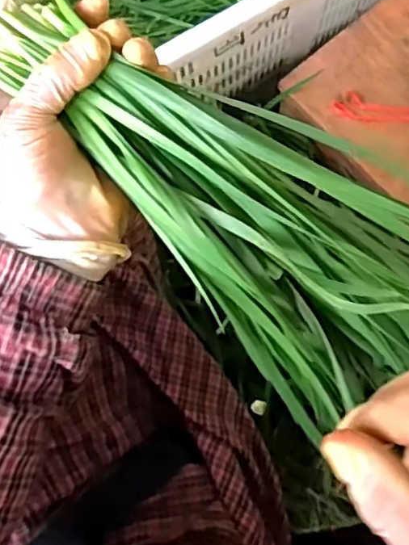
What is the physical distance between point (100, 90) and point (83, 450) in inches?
11.35

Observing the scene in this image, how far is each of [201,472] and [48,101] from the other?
33.0 cm

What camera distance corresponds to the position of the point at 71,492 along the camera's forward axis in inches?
18.92

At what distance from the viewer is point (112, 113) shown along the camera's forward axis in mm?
319

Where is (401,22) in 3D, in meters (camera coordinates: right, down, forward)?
(0.237, -0.302, 0.654)

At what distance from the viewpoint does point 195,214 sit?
312mm

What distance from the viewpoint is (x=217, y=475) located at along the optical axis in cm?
51.1

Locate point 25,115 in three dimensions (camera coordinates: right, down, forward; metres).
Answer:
(-0.090, -0.082, 0.304)

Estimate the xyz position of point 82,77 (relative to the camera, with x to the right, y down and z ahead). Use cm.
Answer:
(-6.3, -10.3, 30.5)

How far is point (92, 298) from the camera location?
33.8 cm

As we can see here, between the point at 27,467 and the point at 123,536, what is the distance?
164mm

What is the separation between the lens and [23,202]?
312 millimetres

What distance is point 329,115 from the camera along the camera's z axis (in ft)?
2.107

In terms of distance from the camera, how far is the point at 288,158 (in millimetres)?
313

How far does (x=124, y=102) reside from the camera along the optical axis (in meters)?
0.318
